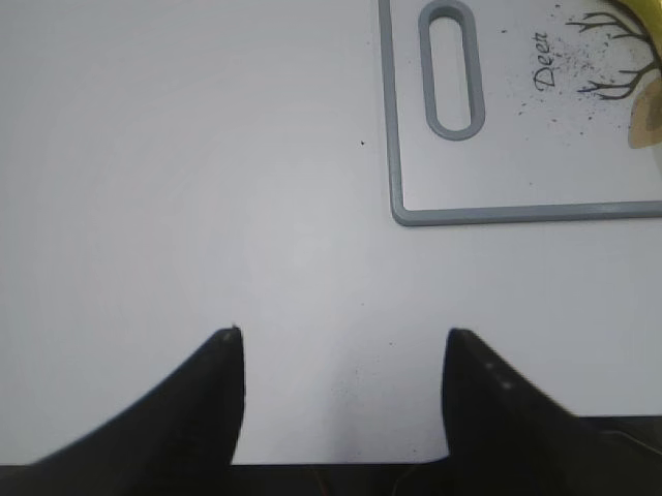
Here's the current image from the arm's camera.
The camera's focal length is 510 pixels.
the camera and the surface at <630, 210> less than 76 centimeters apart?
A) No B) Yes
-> B
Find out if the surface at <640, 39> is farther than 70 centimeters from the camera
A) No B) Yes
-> A
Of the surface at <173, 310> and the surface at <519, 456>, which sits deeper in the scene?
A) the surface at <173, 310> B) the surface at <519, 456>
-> A
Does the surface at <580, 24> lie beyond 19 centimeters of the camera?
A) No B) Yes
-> B
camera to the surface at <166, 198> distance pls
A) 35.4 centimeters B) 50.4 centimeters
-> A
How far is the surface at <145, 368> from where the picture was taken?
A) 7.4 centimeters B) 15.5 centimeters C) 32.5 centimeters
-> C
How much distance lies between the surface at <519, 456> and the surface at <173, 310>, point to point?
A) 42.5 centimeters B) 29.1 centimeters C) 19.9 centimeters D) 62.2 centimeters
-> B
